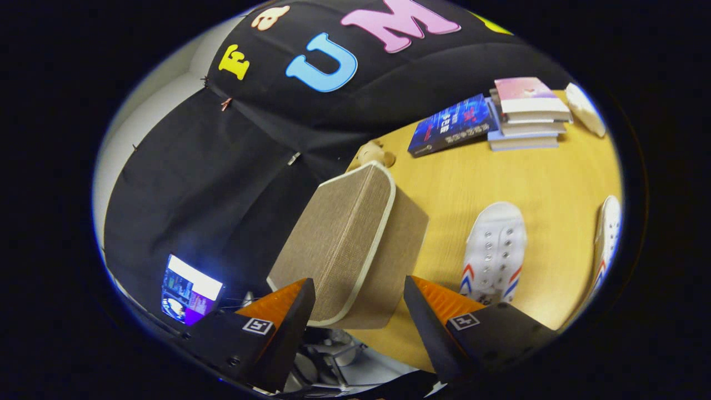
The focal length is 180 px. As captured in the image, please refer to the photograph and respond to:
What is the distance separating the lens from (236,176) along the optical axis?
92.6 cm

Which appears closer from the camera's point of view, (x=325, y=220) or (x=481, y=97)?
(x=325, y=220)

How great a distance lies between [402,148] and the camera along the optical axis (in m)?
0.63

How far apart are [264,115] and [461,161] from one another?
4.008 feet

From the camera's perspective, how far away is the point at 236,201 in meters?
0.92

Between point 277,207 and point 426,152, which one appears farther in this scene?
point 277,207

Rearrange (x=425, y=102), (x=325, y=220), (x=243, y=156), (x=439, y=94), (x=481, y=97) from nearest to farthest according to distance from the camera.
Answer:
(x=325, y=220) → (x=481, y=97) → (x=439, y=94) → (x=425, y=102) → (x=243, y=156)

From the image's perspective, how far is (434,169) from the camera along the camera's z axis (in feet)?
1.44

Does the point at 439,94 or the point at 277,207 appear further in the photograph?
the point at 277,207

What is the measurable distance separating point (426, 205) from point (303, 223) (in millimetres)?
266

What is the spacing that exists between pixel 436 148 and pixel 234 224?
1.09 m

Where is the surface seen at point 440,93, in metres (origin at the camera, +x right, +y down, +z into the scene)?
(0.314, -0.519, 0.535)

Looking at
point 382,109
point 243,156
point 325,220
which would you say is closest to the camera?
point 325,220

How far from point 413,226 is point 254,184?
1039 millimetres

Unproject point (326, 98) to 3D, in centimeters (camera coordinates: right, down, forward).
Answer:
(-17.2, -62.9, 75.7)

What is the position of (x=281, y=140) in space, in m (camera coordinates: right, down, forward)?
(-0.540, -0.524, 1.088)

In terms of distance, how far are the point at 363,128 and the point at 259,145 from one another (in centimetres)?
70.9

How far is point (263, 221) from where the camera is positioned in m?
1.00

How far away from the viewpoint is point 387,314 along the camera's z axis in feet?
0.85

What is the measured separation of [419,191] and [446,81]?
0.54 m

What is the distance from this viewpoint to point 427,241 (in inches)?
12.72

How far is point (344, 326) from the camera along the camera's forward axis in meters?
0.20

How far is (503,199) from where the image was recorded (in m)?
0.25
